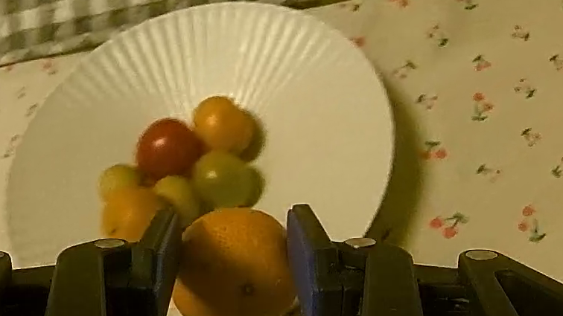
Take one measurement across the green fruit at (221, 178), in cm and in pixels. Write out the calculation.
Actual size ~ 3.4 cm
Endpoints: (192, 181), (258, 176)
Size in pixels = sqrt((258 - 192)**2 + (181 - 176)**2) = 66 px
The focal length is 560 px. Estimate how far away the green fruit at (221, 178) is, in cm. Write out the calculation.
Depth = focal length * actual size / size in pixels = 560 * 3.4 / 66 = 28.8 cm
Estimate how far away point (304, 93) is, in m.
0.30
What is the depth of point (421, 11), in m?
0.33
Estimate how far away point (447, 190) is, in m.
0.26
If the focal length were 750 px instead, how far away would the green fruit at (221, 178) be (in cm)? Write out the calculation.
Depth = focal length * actual size / size in pixels = 750 * 3.4 / 66 = 38.6 cm
